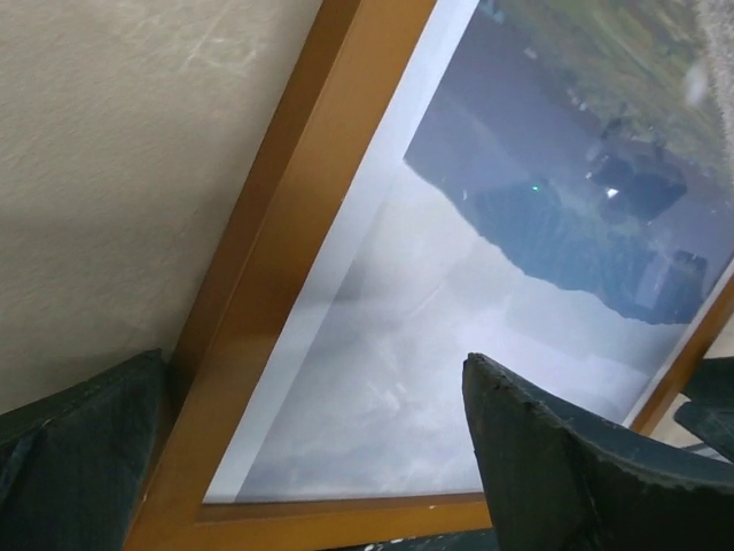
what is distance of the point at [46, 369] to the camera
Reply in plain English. Close to 12.6 centimetres.
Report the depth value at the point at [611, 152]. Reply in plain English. It's 21.2 centimetres away.
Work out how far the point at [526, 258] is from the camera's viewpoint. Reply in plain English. The camera is 20.9 centimetres from the point at [526, 258].
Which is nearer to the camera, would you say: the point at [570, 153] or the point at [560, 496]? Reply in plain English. The point at [560, 496], by the look of it.
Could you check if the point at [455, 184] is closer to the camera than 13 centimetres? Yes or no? no
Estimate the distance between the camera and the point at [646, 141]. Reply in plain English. I'd say 22.3 centimetres.
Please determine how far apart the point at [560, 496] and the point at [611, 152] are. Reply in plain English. Approximately 17.0 centimetres.
